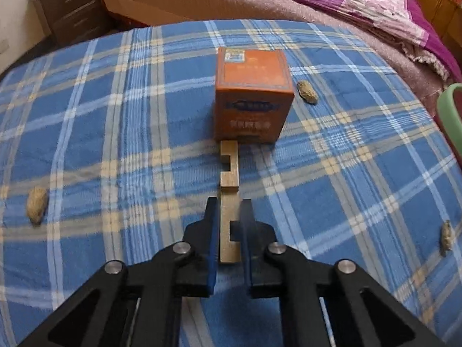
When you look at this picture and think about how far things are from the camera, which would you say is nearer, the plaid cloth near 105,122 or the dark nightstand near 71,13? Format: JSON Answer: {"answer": "plaid cloth"}
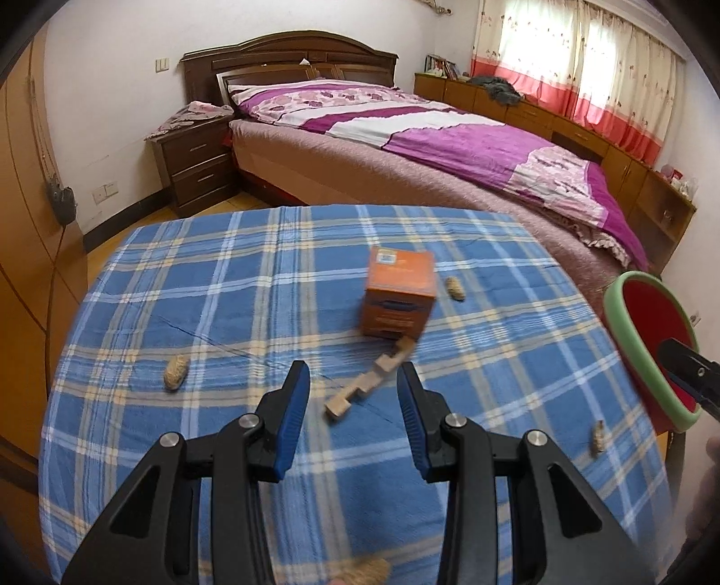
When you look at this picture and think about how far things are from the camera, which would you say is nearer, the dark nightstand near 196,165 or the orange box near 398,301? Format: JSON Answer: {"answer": "orange box"}
